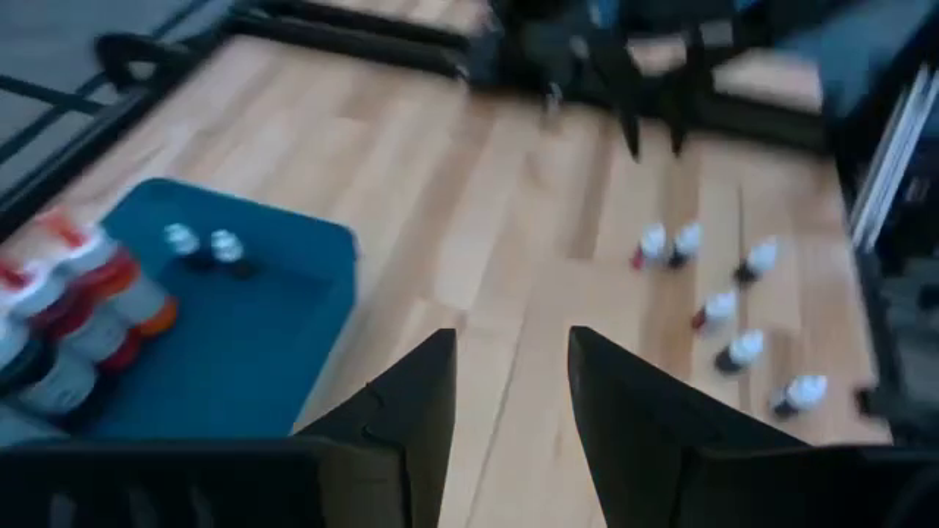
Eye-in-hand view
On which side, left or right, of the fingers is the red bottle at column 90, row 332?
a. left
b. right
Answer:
a
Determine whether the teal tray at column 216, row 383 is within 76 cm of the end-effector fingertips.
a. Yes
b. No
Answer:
a
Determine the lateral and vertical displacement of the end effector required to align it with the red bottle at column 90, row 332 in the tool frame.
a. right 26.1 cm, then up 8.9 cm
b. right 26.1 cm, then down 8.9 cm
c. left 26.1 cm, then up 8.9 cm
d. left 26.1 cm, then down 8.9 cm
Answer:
d
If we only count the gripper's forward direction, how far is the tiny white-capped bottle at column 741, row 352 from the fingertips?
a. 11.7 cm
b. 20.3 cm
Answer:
b
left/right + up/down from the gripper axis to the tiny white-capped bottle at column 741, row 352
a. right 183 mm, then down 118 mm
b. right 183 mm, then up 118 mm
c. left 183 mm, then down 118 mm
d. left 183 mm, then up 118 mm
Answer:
a
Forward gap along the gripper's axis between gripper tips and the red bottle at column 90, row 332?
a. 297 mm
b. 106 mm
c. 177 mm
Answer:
c
